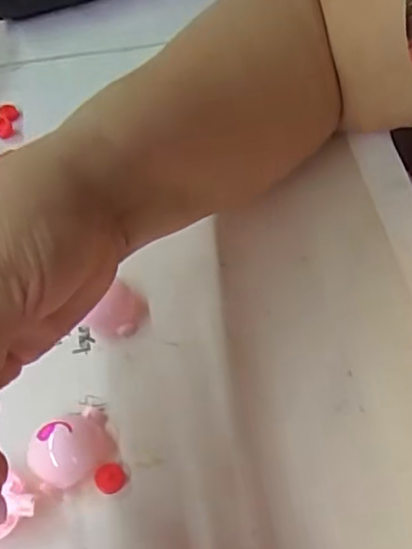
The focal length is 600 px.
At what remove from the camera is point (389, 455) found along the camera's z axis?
25.0 cm

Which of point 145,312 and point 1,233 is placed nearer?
point 1,233

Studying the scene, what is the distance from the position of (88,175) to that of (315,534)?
0.166 metres

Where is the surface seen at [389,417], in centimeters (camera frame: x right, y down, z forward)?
(8.3, 6.5, 25.9)

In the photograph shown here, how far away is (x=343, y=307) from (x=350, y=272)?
0.075ft

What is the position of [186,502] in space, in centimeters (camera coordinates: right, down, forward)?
(-0.8, 9.8, 24.8)

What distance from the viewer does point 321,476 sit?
0.822ft

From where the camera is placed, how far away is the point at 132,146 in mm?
224

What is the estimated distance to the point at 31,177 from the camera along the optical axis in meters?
0.192

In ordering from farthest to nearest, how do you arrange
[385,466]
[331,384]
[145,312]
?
[145,312], [331,384], [385,466]

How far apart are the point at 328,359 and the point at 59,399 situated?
0.128 metres

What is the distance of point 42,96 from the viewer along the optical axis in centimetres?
42.8

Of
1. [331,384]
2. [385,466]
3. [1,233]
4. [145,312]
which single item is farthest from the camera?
[145,312]

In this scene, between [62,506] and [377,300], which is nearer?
[62,506]

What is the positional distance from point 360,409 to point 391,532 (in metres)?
0.056

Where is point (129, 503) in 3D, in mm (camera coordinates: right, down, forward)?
(-33, 98, 249)

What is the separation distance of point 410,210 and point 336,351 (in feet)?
0.347

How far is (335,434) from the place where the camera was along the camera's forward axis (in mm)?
259

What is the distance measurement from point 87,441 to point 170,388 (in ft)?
0.148

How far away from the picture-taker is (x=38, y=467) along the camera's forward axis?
0.253 m

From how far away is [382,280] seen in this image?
308mm

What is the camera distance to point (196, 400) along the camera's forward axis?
27.5 centimetres

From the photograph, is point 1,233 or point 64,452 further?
point 64,452
